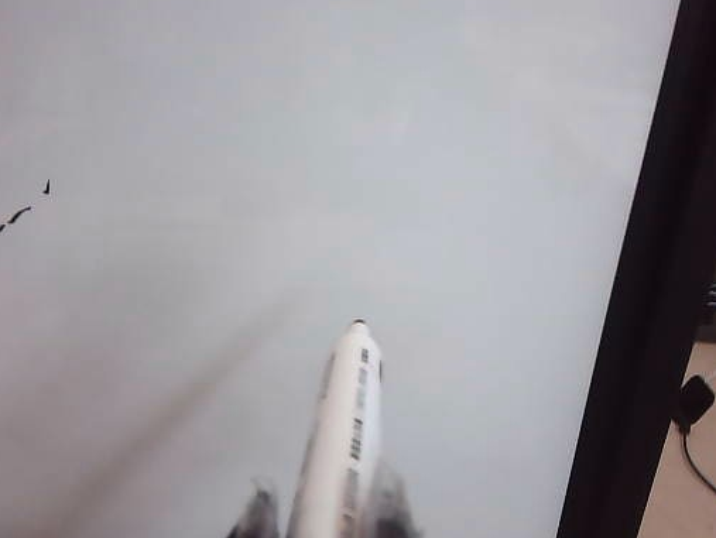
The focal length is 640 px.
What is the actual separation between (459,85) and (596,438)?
0.187m

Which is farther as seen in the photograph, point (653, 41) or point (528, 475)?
point (528, 475)

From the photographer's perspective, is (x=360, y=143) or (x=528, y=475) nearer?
(x=360, y=143)

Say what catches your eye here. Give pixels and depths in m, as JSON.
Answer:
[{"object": "pen", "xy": [345, 455], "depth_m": 0.113}]

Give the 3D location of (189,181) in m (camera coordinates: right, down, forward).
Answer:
(-0.074, -0.039, 0.287)

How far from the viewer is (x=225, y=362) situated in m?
0.323

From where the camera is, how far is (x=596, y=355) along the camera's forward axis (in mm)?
305

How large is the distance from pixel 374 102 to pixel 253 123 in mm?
53

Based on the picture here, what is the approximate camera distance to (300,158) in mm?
279

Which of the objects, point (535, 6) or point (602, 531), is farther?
point (602, 531)

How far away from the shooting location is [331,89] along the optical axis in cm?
26.6

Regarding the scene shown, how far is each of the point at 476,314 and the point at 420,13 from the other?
136 millimetres

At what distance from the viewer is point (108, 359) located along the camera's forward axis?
32.9 centimetres

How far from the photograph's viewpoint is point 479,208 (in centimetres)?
28.1

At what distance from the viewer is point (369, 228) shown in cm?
28.9

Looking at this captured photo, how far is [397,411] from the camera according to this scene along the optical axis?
327mm

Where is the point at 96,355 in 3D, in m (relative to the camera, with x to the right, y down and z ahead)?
(-0.130, 0.043, 0.329)

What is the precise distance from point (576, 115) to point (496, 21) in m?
0.051
